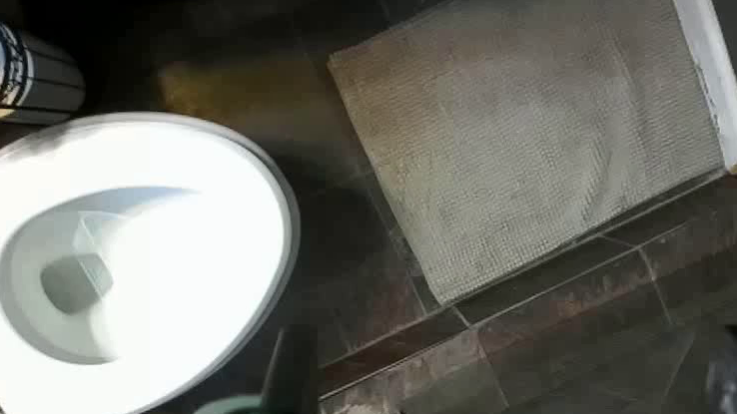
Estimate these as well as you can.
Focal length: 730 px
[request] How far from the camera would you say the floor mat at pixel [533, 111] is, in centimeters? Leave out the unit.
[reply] 135.3
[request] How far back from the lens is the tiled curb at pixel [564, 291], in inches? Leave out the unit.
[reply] 47.4
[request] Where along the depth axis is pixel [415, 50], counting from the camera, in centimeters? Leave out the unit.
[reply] 132.6
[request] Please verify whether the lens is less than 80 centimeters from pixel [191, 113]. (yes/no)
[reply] No.
